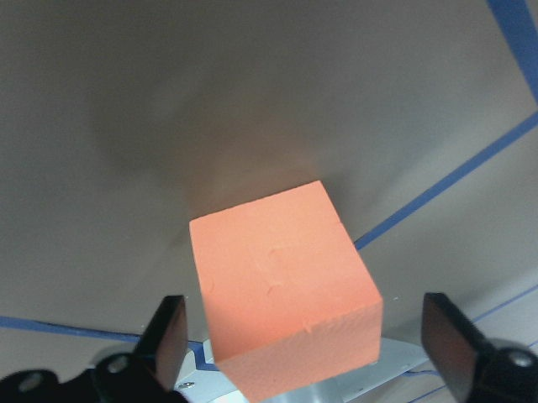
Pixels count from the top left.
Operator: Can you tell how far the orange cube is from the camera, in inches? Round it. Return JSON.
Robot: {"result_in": 5}
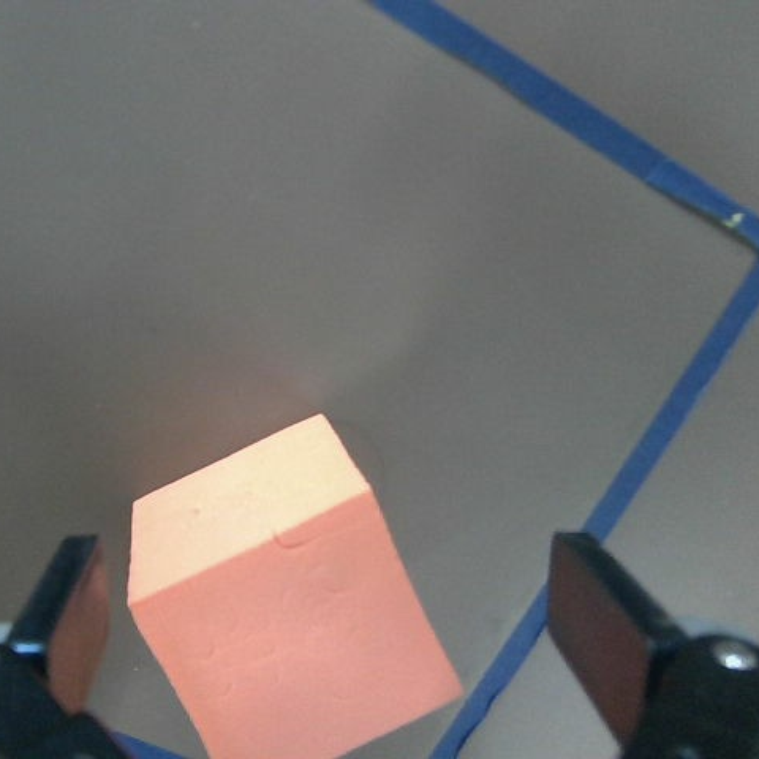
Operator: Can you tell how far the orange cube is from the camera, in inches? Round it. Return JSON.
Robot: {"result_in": 6}
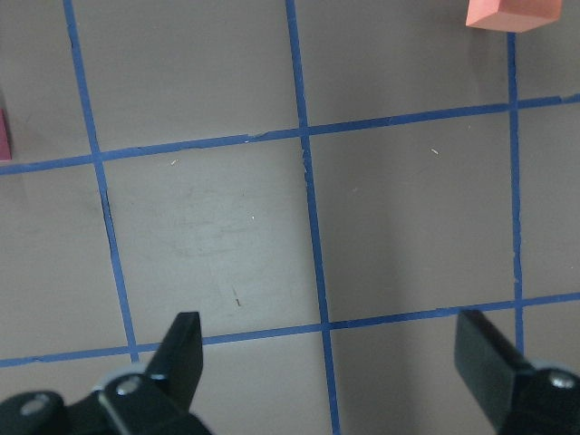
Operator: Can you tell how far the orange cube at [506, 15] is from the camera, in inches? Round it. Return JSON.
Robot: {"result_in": 16}
